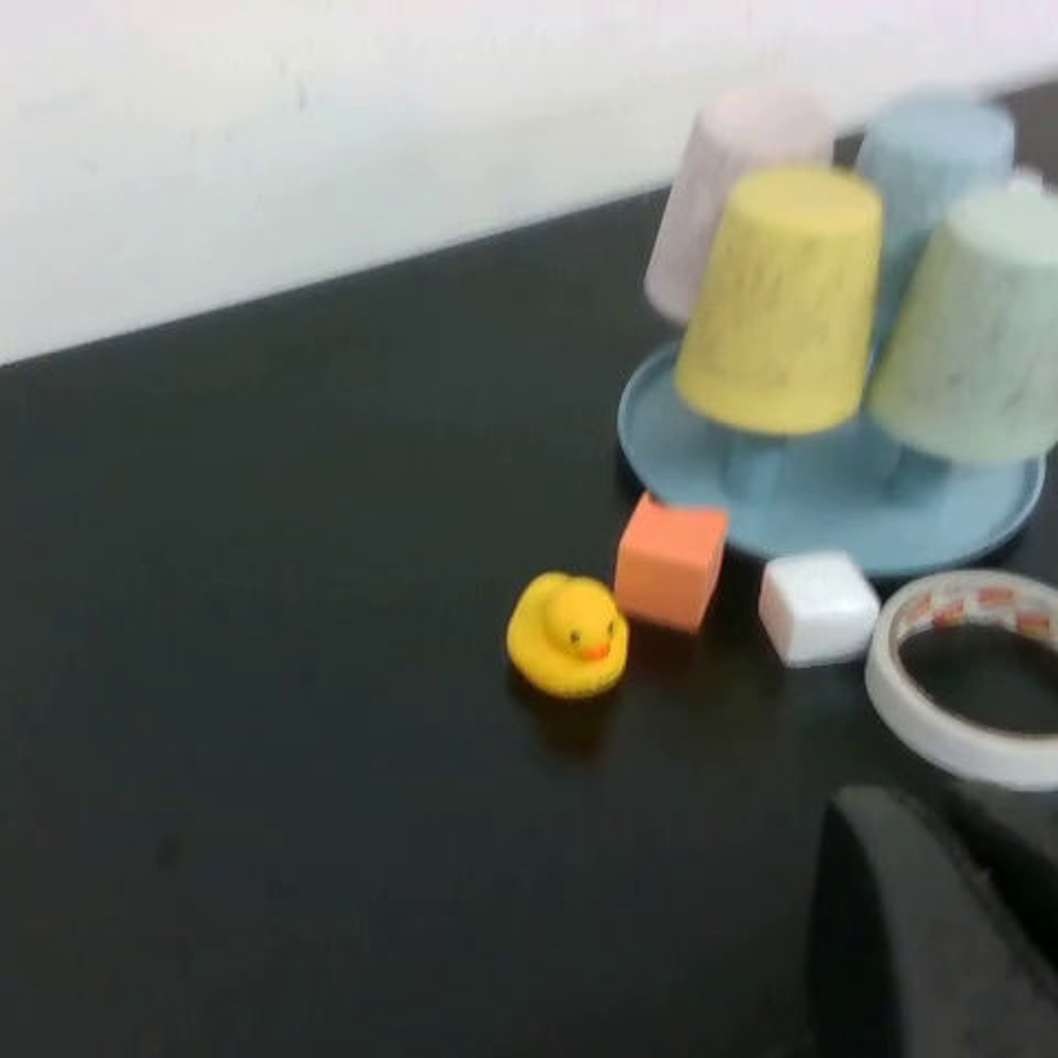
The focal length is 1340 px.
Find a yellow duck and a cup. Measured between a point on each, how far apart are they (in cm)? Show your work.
Yellow duck: at (569, 633), depth ≈ 50.8 cm
Cup: at (754, 126), depth ≈ 57.3 cm
Difference across the image ≈ 22.8 cm
Depth difference = 57.3 - 50.8 = 6.5 cm
Distance = sqrt(difference across the image^2 + depth difference^2) = sqrt(22.8^2 + 6.5^2) = 23.7 cm
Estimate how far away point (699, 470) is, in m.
0.624
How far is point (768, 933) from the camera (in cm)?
43.9
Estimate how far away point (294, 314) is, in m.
0.743
